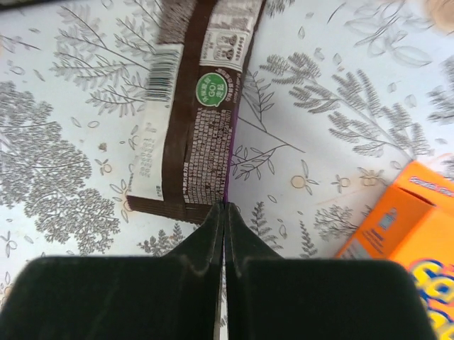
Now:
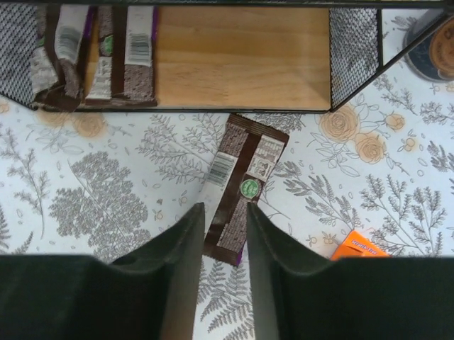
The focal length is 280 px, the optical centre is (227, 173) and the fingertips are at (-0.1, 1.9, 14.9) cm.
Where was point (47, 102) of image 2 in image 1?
out of view
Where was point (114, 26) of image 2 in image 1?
out of view
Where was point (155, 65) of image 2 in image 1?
out of view
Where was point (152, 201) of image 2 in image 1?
[92, 148]
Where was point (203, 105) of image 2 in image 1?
out of view
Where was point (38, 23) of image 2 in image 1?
out of view
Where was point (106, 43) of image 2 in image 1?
out of view
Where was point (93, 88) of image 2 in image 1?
out of view
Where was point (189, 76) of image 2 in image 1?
out of view
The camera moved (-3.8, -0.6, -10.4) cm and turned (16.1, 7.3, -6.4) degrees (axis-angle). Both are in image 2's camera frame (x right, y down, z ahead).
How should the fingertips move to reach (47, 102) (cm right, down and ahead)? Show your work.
Match in image 1: out of view, so can't triangulate
Estimated depth ≈ 25.6 cm
Right of the camera ≈ -16.7 cm
Down from the camera ≈ -6.6 cm
Offset = (right, down, depth) − fingertips = (-16.7, -6.6, 25.6) − (-0.1, 1.9, 14.9) = (-16.6, -8.5, 10.7) cm
Would closing now pinch that exact spot? no
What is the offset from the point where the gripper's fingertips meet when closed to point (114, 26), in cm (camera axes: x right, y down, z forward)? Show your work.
Match in image 1: out of view, so can't triangulate
Estimated depth ≈ 25.3 cm
Right of the camera ≈ -10.3 cm
Down from the camera ≈ -13.5 cm
Offset = (right, down, depth) − fingertips = (-10.3, -13.5, 25.3) − (-0.1, 1.9, 14.9) = (-10.2, -15.4, 10.4) cm
Would closing now pinch that exact spot? no
